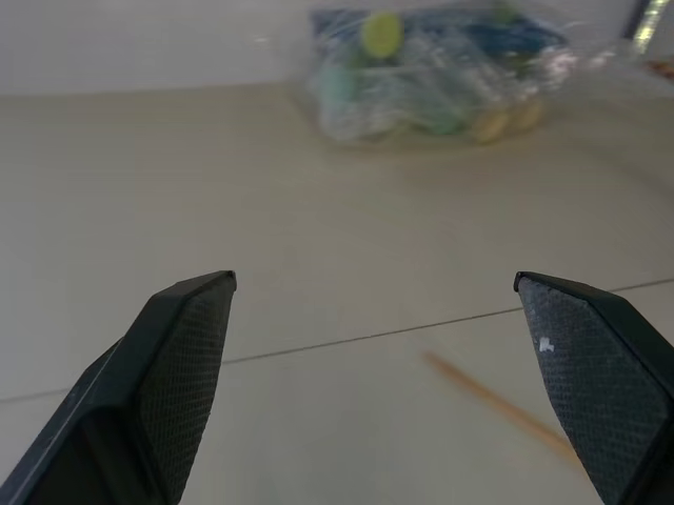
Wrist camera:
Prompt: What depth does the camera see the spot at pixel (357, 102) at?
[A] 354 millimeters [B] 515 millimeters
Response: [A]

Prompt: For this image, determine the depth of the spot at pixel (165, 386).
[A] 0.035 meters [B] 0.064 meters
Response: [B]

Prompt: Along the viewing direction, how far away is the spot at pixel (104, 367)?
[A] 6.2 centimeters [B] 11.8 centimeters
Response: [A]

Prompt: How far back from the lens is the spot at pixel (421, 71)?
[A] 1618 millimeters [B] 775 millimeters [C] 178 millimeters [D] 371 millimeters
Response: [D]

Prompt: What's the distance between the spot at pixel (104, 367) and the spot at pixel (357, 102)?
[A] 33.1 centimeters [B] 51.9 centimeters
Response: [A]

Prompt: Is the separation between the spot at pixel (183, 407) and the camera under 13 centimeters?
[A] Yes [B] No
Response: [A]

